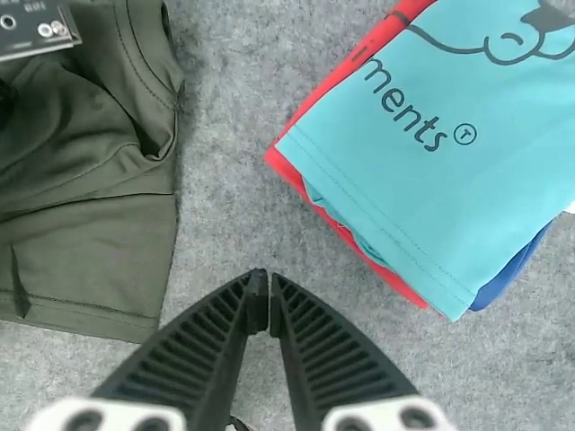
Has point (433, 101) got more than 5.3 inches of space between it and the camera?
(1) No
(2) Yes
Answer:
2
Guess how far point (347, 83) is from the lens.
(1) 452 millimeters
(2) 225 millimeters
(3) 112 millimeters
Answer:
2
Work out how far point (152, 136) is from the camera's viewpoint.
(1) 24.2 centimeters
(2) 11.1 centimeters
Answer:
1
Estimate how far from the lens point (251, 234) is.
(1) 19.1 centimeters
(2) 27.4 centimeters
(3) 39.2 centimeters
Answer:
2
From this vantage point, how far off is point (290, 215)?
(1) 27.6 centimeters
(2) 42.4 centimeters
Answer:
1
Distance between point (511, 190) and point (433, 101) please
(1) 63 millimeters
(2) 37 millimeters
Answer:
1
